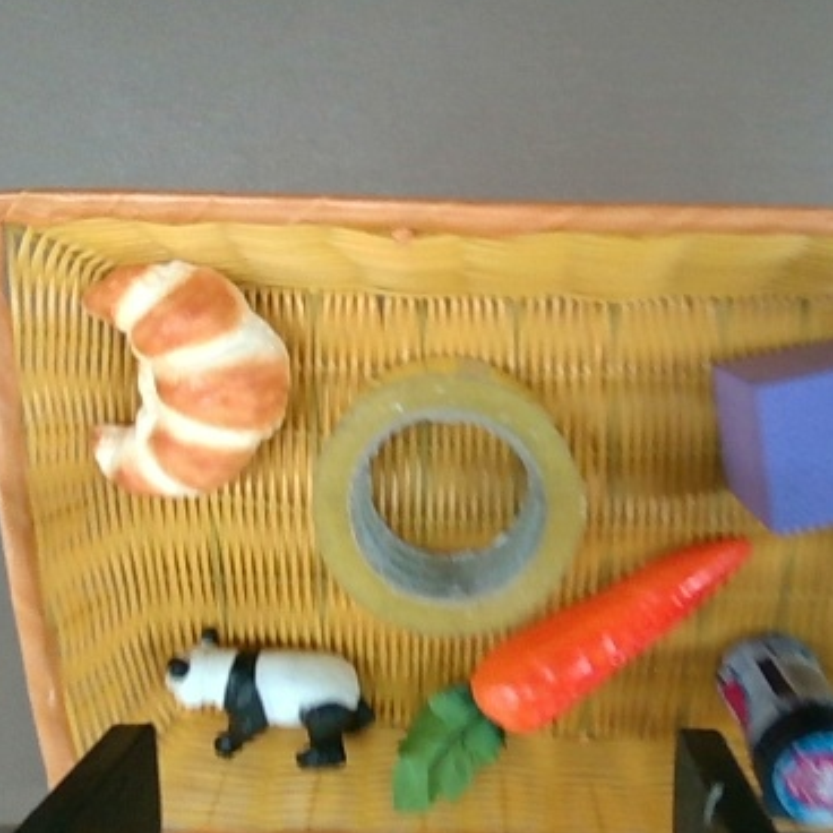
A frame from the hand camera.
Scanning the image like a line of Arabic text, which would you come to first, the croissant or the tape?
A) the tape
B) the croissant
A) the tape
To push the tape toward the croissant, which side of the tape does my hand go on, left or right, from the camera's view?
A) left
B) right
B) right
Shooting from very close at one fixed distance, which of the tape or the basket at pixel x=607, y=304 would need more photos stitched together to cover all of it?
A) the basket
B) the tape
A) the basket
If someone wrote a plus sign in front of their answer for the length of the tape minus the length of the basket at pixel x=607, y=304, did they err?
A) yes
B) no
A) yes
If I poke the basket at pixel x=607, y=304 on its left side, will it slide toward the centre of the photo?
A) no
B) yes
A) no
